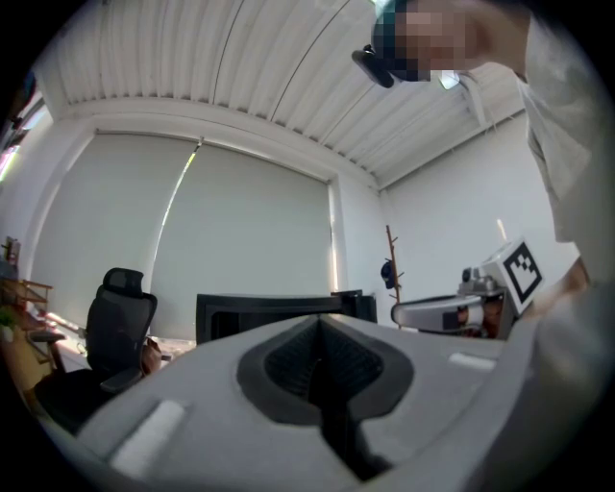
Query: What's the depth to the spot at pixel (x=322, y=212)? (in m)
Result: 1.82
Query: What's the camera's distance to the spot at pixel (x=243, y=258)? (in m)
Result: 1.20
Query: How far does the camera sit from the spot at pixel (x=363, y=174)? (in m)
Result: 2.12
